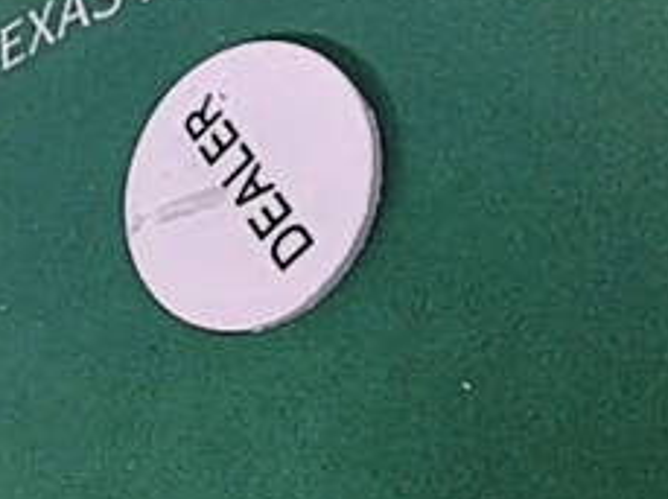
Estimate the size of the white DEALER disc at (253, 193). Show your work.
True span ≈ 4.7 cm
Edge pixels: (253, 42), (253, 331)
Span in the image = 331 - 42 = 289 px
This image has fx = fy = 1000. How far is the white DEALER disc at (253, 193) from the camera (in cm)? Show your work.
Distance from the camera = focal length × true span / span in the image = 1000 × 4.7 / 289 = 16.3 cm
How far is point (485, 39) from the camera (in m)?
0.142
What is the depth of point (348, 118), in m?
0.148
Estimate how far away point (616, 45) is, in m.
0.133
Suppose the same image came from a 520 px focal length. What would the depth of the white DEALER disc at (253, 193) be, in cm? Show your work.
Distance from the camera = focal length × true span / span in the image = 520 × 4.7 / 289 = 8.5 cm
